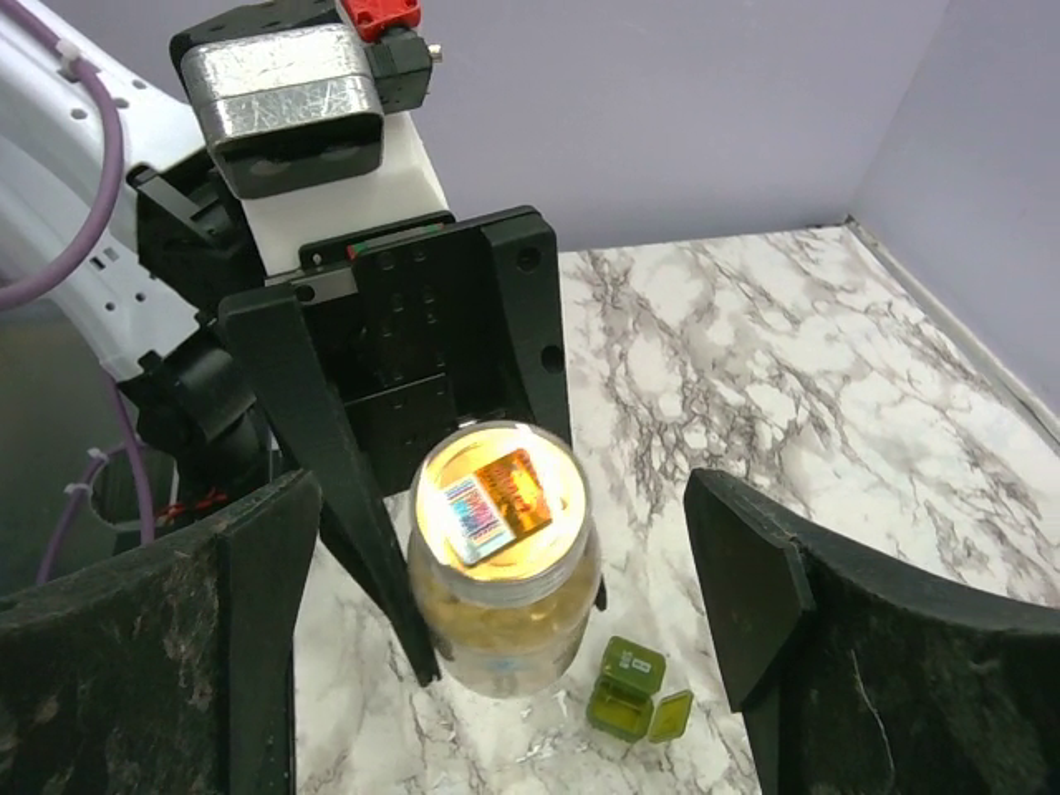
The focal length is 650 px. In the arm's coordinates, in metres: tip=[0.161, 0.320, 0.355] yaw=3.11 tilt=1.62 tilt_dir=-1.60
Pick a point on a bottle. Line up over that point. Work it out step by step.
Bottle: at (502, 545)
Going straight down, the gripper lands at: (503, 480)
Offset right in the image ≈ 0.000 m
Offset up in the image ≈ -0.018 m
Image right, in the arm's axes = (cos(yaw), sin(yaw)) = (cos(3.11), sin(3.11)) = (-1.000, 0.032)
Image up, in the arm's axes = (-sin(yaw), cos(yaw)) = (-0.032, -1.000)
Move = offset right × image right + offset up × image up = 0.000 × (-1.000, 0.032) + (-0.018) × (-0.032, -1.000) = (0.001, 0.018) m
Goal = tip + move = (0.161, 0.320) + (0.001, 0.018) = (0.162, 0.338) m
Length of the move = √(0.001² + 0.018²) = 0.018 m
Lined up already (within 0.02 m)? 0.018 < 0.02, so yes
